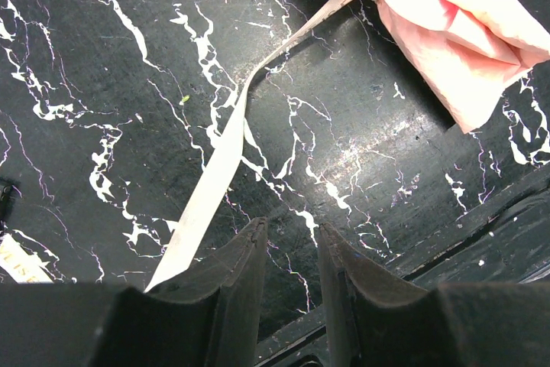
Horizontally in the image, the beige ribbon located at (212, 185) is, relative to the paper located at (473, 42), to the left.
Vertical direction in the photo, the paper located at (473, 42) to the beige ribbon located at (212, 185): down.
